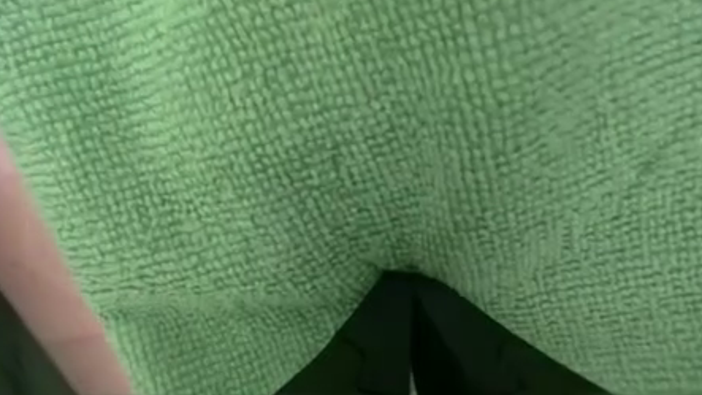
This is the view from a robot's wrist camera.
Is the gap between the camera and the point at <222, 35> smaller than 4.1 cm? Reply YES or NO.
NO.

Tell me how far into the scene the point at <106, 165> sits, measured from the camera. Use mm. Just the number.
103

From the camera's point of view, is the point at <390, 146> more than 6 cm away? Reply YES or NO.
YES.

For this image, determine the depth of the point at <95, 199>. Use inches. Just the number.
4.2

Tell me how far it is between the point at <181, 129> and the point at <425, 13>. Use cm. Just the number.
4.9

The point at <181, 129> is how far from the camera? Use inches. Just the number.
3.8

